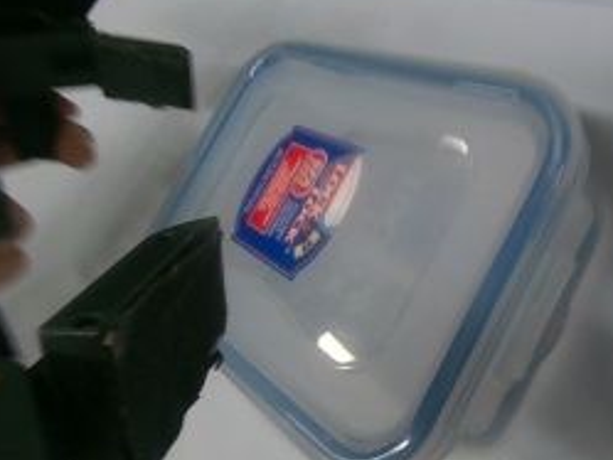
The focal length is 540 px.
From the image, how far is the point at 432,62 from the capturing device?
0.423 feet

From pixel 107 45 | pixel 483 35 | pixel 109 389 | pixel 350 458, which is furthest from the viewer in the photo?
pixel 107 45

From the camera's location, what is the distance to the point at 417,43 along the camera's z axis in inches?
8.13

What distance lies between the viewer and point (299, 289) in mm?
130

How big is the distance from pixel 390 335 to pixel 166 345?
49 millimetres

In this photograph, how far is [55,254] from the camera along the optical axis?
0.35 m

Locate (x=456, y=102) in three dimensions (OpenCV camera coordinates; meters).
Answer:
(0.034, -0.029, 0.118)

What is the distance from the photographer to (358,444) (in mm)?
106

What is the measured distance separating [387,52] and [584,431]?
0.519 feet

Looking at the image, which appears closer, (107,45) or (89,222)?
(107,45)

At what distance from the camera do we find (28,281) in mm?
358

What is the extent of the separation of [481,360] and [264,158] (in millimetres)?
88

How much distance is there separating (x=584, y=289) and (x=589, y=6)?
0.09 meters

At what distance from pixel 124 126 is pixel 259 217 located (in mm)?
235

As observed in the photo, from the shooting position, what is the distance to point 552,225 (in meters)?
0.10

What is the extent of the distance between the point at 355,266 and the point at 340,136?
3.8 cm

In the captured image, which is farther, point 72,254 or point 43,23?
point 72,254

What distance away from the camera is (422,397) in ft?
0.33

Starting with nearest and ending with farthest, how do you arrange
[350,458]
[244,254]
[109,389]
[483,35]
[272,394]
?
[109,389], [350,458], [272,394], [244,254], [483,35]

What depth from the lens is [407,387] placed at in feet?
0.34

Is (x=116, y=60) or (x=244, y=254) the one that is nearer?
(x=244, y=254)

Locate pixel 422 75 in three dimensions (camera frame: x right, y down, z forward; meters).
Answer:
(0.028, -0.038, 0.128)

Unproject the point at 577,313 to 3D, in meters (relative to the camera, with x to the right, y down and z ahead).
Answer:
(0.070, 0.022, 0.131)
